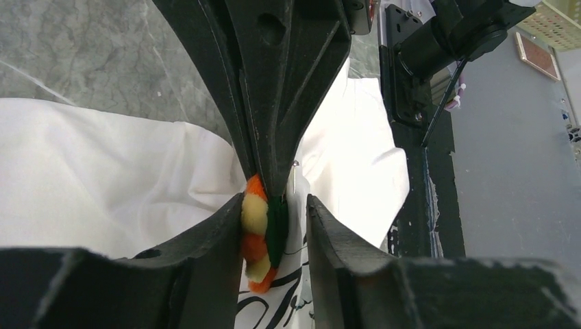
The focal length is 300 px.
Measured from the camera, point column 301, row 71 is 0.11 m away.
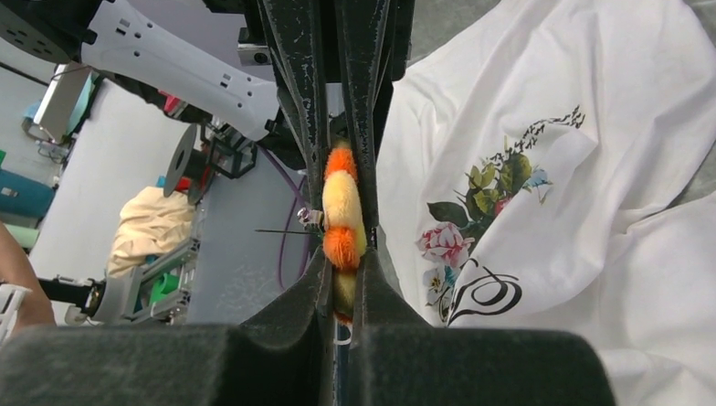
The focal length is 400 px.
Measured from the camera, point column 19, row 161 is 2.42 m away.
